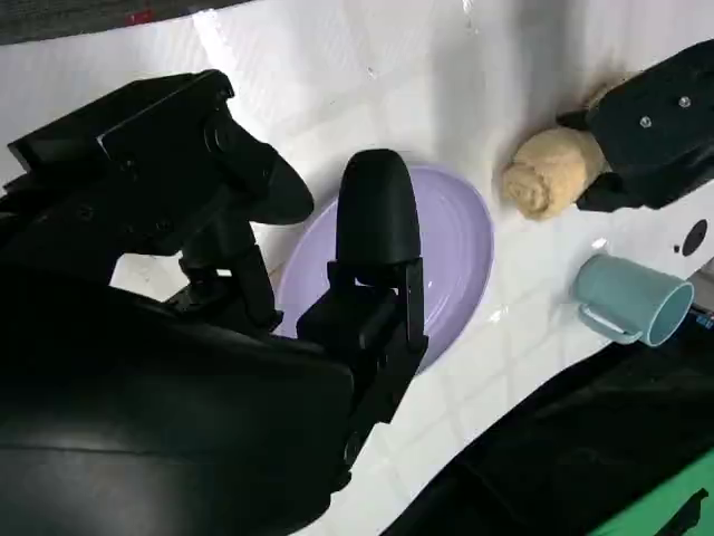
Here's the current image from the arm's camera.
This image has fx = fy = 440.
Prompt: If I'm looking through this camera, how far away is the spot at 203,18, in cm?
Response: Depth: 21.8 centimetres.

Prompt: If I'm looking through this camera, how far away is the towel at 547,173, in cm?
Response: Depth: 33.6 centimetres.

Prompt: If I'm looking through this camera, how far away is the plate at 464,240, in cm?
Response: Depth: 37.8 centimetres.

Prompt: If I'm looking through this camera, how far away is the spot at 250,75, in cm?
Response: Depth: 24.1 centimetres.

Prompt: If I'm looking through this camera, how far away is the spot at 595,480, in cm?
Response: Depth: 77.2 centimetres.

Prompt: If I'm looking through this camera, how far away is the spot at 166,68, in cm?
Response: Depth: 22.0 centimetres.

